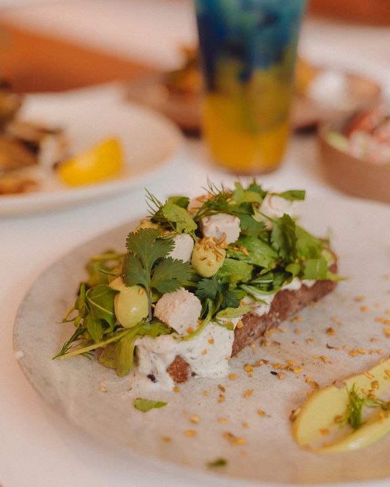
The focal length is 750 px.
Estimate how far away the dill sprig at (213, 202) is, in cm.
38.7
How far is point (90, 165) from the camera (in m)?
0.57
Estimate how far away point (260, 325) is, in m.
0.39
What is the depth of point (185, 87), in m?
0.69
